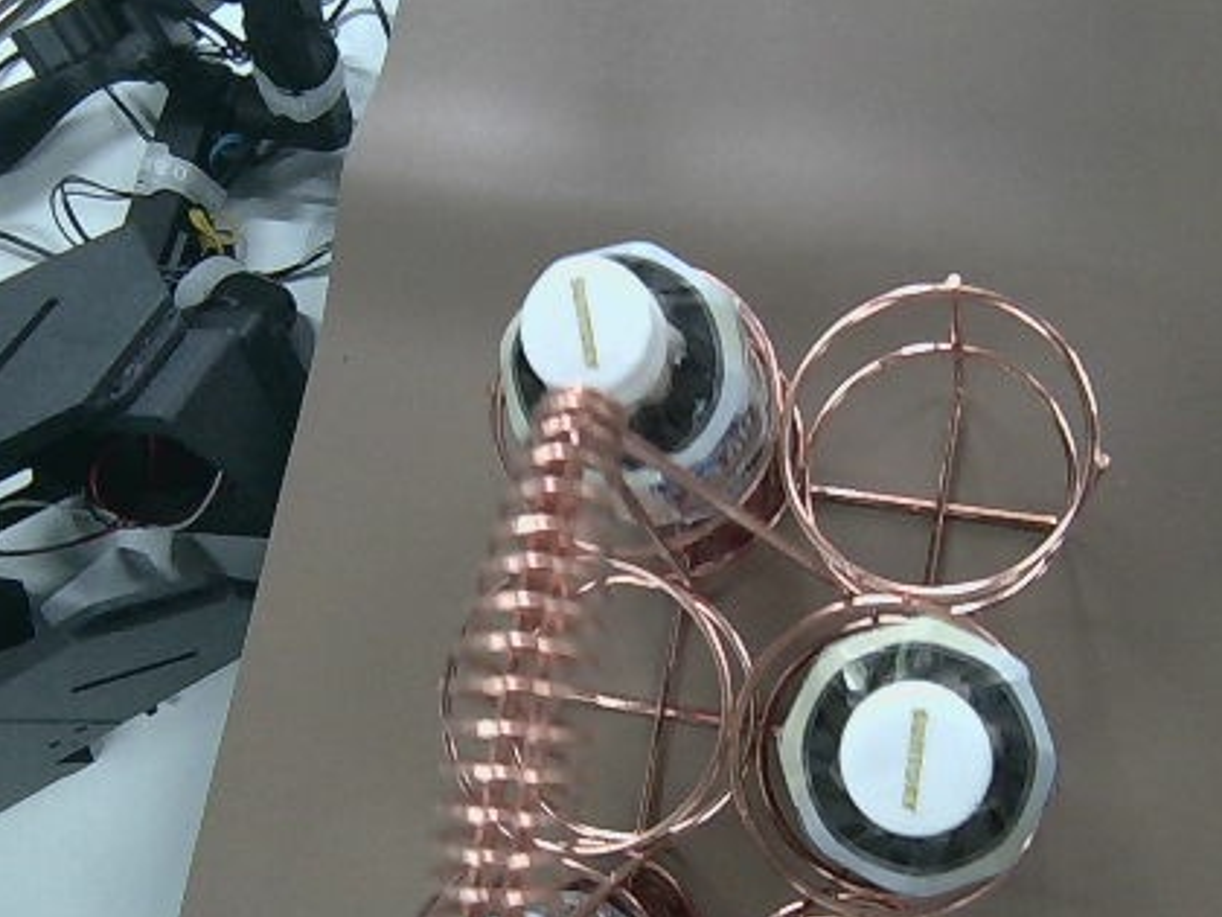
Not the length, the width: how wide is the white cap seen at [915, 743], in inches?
1.1 inches
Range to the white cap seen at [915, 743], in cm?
26.5 centimetres
